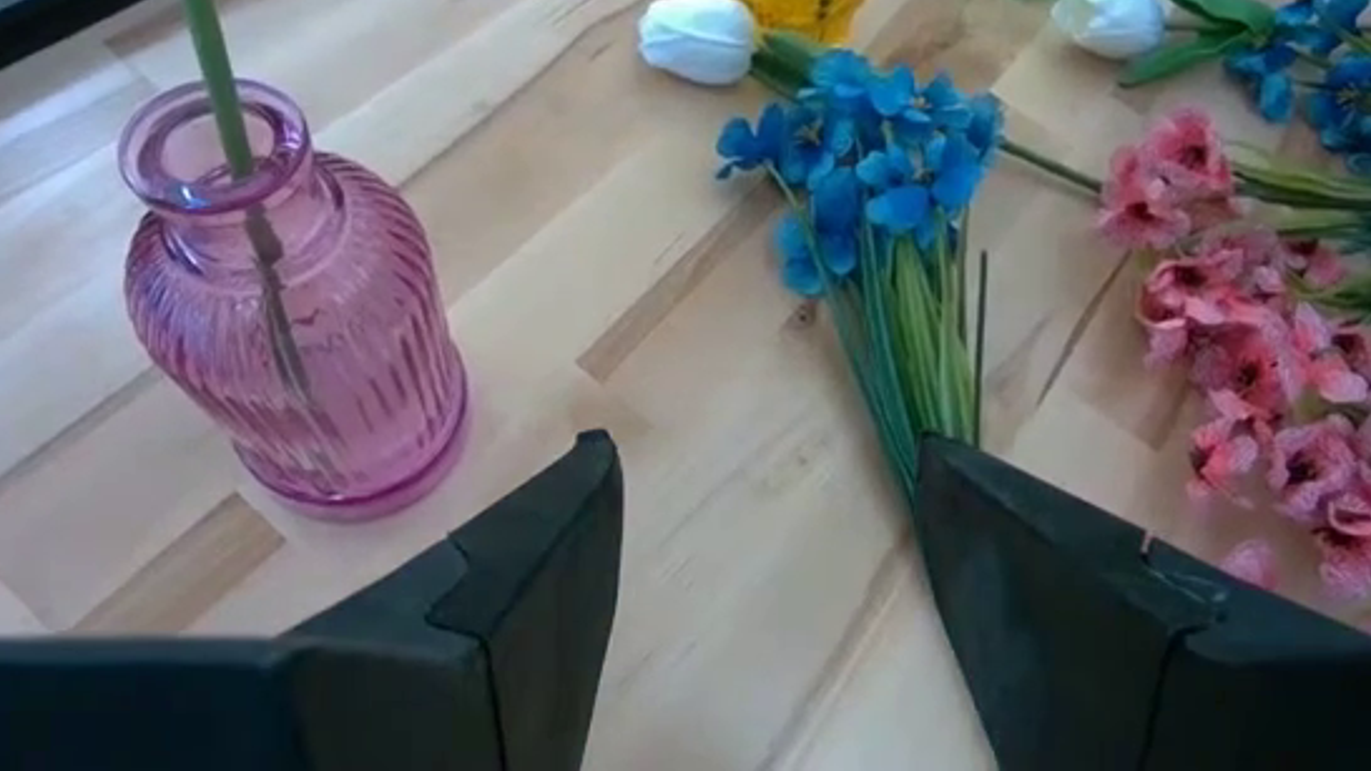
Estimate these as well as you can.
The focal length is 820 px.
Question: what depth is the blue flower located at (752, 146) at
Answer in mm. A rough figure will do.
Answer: About 299 mm

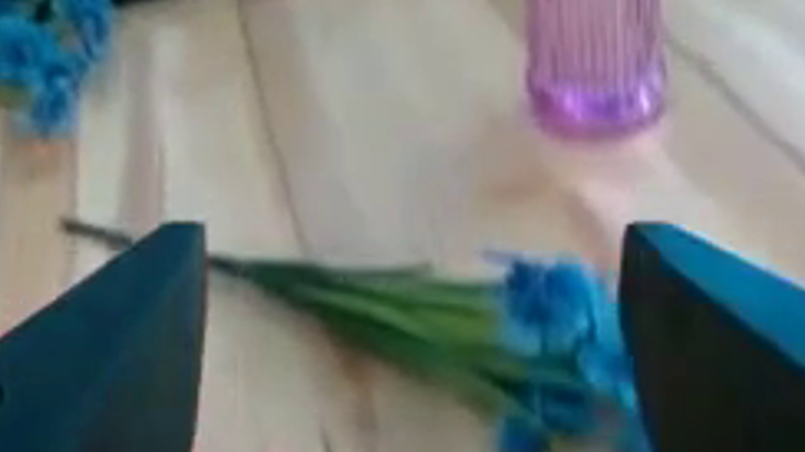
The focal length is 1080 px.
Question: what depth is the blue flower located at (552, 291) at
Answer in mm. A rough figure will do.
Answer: About 345 mm

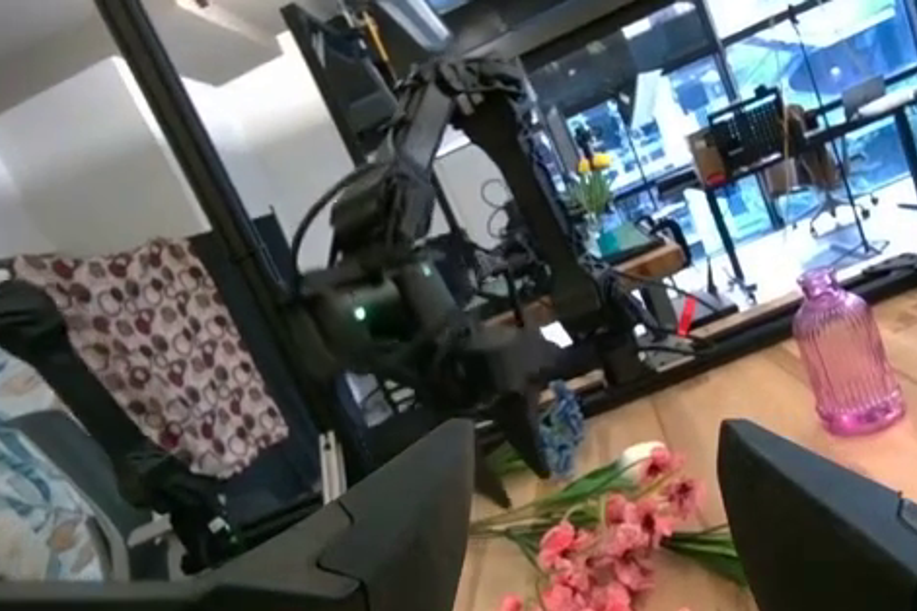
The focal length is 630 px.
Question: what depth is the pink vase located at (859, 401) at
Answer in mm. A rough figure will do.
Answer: About 482 mm

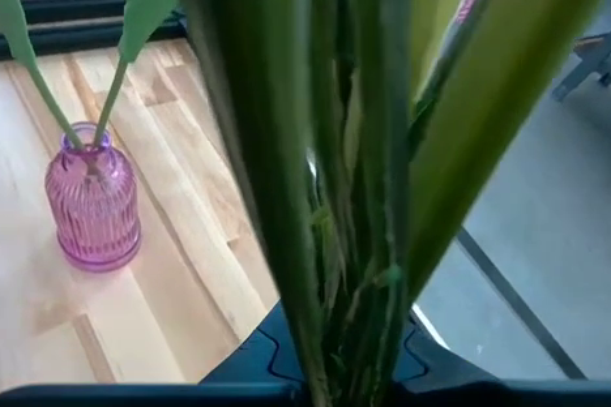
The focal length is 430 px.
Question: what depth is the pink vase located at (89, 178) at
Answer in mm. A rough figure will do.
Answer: About 270 mm

